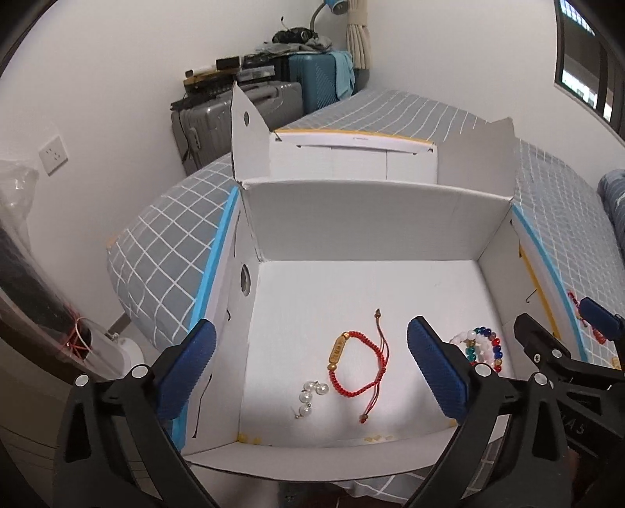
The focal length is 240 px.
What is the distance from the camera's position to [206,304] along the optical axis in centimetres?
14.7

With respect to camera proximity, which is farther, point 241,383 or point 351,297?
point 351,297

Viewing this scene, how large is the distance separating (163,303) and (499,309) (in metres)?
0.461

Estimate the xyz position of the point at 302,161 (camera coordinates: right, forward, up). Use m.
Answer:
(-0.016, 0.432, 0.180)

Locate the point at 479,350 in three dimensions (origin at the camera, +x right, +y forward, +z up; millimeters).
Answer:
(201, 217, -111)

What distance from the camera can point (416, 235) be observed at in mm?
277

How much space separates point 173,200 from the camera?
408 millimetres

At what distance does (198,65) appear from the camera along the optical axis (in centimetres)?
58.0

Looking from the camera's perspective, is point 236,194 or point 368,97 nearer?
point 236,194

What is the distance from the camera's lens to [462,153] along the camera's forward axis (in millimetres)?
339

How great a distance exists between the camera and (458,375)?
0.062 meters

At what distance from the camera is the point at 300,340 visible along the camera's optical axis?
0.809 feet

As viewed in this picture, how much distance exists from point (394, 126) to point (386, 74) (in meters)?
0.543

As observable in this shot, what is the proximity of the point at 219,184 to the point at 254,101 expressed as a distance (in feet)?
1.403

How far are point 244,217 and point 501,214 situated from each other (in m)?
0.320

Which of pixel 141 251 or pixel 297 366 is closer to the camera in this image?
pixel 297 366

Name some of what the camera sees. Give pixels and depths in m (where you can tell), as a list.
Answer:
- gold bar (337, 349): 0.233 m
- multicoloured bead bracelet (487, 342)
- open white cardboard box (363, 219): 0.260 m

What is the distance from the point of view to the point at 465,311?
0.259 m
